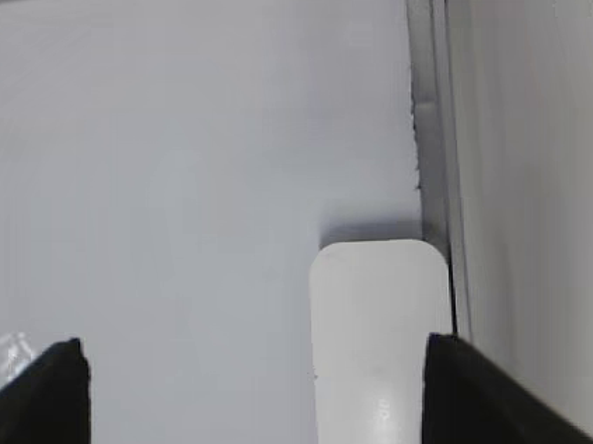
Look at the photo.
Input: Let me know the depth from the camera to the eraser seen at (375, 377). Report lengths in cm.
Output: 32.8
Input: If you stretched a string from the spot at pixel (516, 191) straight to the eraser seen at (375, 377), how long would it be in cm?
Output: 10.9
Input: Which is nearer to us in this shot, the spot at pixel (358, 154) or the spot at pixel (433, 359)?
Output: spot at pixel (433, 359)
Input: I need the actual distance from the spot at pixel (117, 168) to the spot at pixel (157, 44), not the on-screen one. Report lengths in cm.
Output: 6.7
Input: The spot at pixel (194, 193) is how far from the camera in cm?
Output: 34.8
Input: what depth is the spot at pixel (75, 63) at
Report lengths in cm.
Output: 35.7
